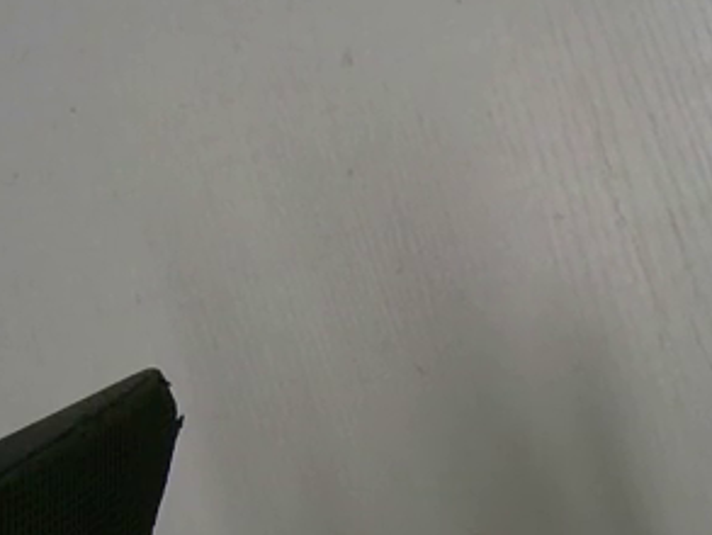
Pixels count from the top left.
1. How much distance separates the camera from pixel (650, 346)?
approximately 0.319 m
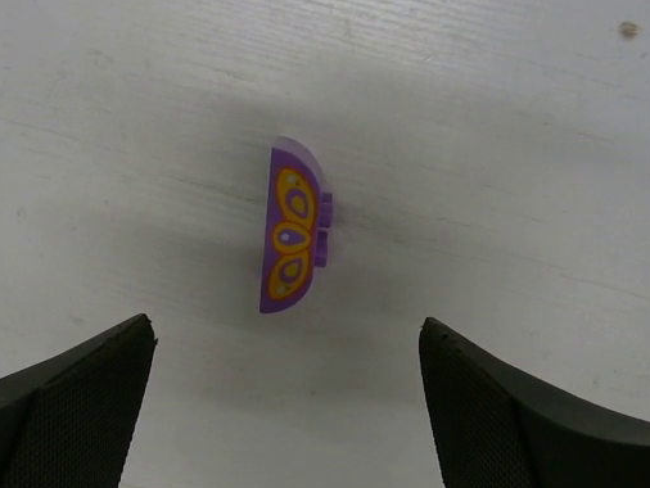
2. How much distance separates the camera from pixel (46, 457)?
approximately 0.086 m
